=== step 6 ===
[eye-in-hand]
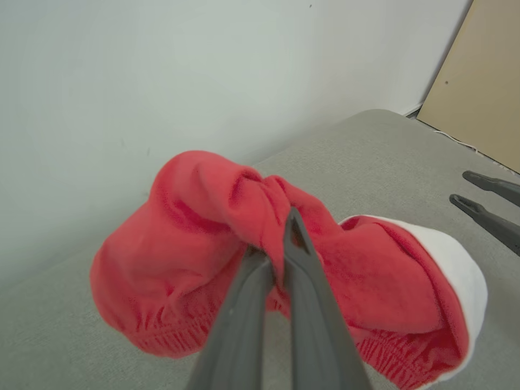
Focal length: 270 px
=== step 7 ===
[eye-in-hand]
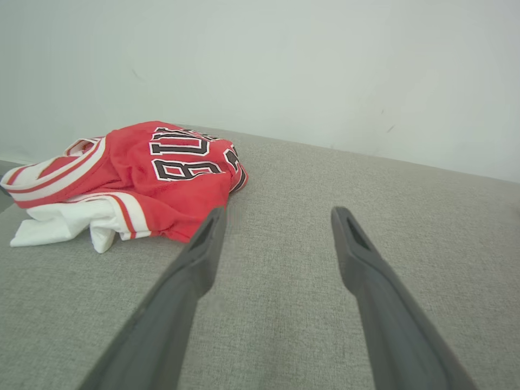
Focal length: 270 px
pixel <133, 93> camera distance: 23.2 in.
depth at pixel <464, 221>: 11.2 in.
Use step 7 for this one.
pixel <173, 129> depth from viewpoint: 11.1 in.
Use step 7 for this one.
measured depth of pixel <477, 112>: 20.5 in.
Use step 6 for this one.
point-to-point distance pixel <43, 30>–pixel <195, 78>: 7.5 in.
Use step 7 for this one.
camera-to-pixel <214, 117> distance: 23.6 in.
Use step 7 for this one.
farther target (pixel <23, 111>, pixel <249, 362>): Pixel <23, 111>.
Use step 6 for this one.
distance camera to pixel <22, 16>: 10.5 in.
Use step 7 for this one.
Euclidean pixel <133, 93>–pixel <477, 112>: 29.2 in.
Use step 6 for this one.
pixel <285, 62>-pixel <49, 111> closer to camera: Pixel <49, 111>.
